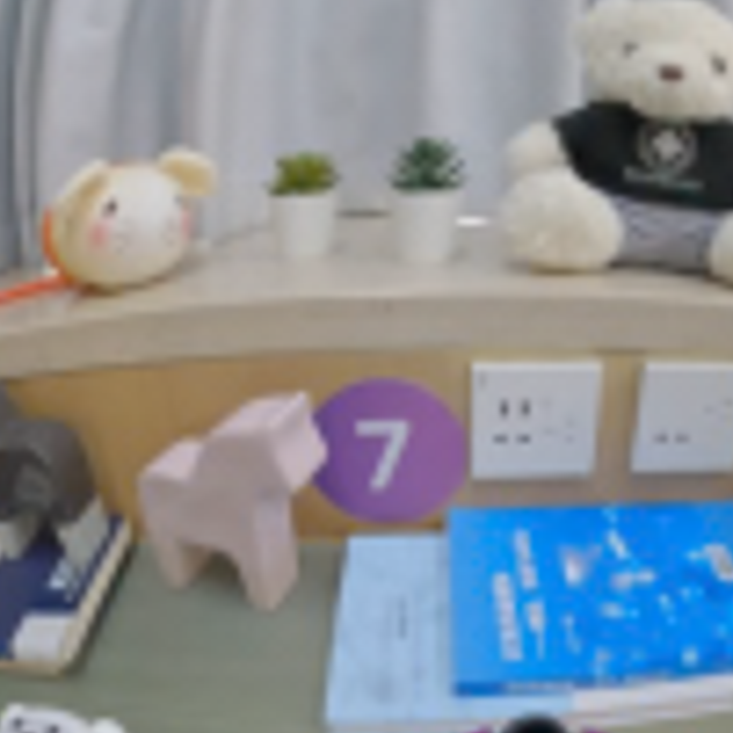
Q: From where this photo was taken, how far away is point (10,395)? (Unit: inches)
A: Along the camera's viewing axis, point (10,395) is 18.7 in out.
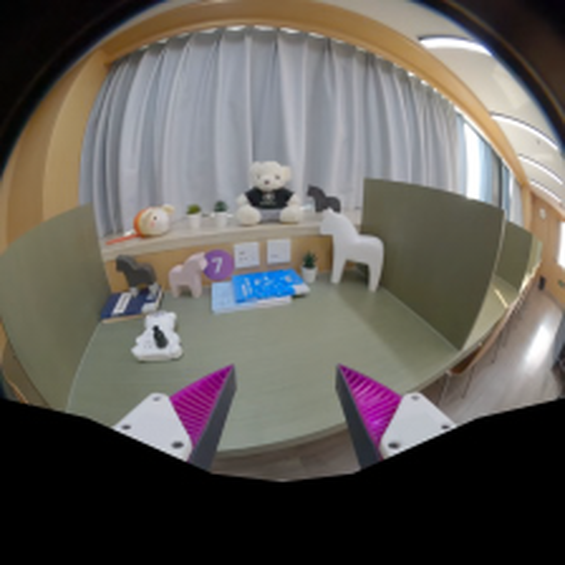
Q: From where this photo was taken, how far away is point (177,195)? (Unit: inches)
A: Along the camera's viewing axis, point (177,195) is 39.8 in out.
